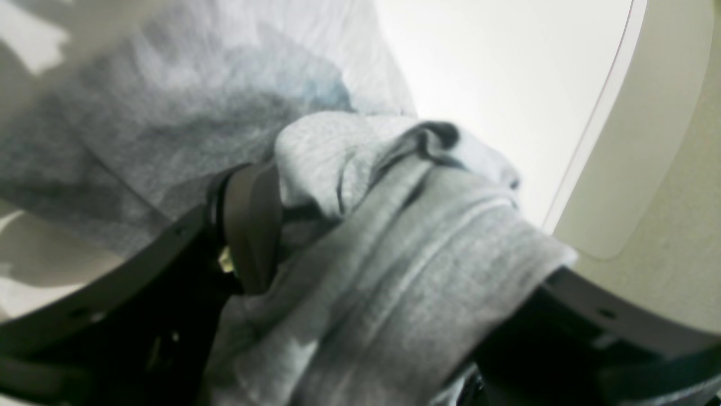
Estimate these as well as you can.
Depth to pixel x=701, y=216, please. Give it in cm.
38.1
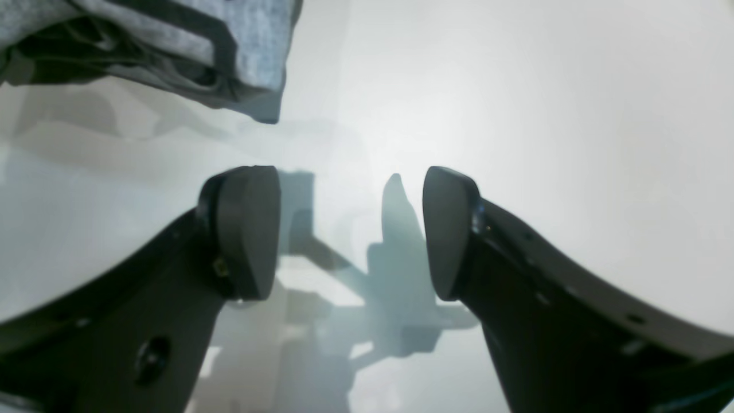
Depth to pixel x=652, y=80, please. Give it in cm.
17.0
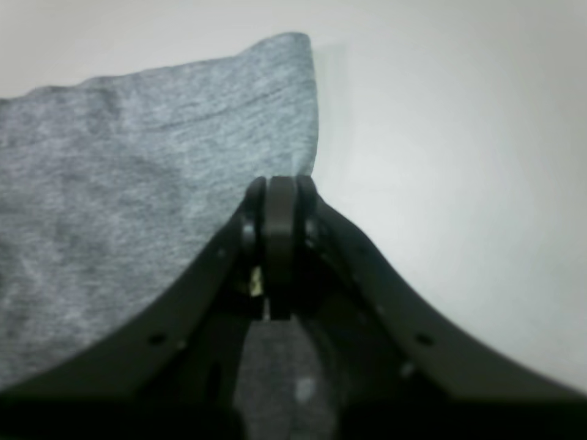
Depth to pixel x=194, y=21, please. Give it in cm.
18.6
